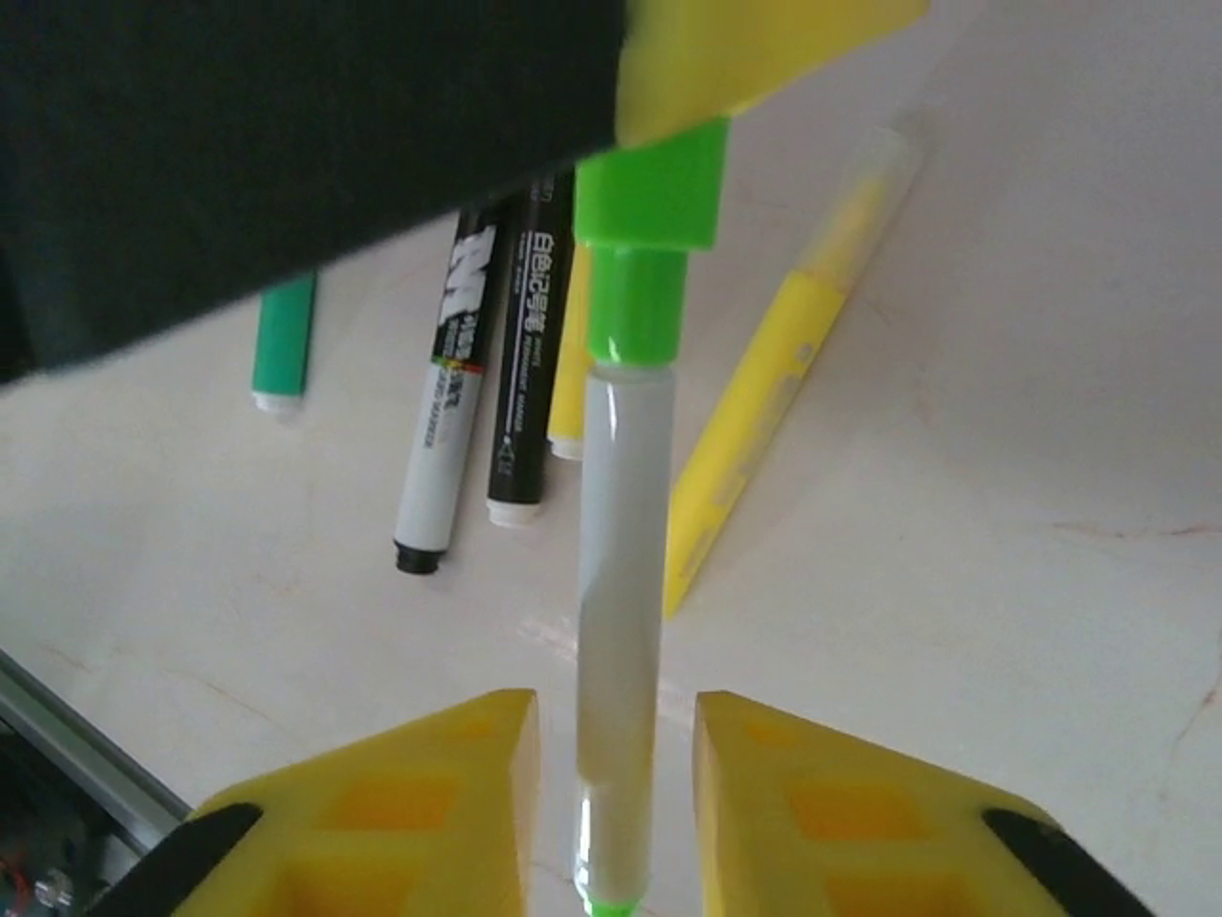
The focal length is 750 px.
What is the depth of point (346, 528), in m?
0.25
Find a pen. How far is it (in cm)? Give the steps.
Pixel: (804, 310)
Endpoints: (747, 352), (800, 381)
Apparent size = √((800 − 747)² + (381 − 352)²) = 60 px
Physical size ≈ 1.4 cm
Distance from the camera = focal length × physical size / apparent size = 750 × 1.4 / 60 = 17.5 cm
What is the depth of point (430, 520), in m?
0.22
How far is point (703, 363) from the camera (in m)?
0.20
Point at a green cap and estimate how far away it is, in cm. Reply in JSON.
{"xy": [646, 199], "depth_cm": 6.2}
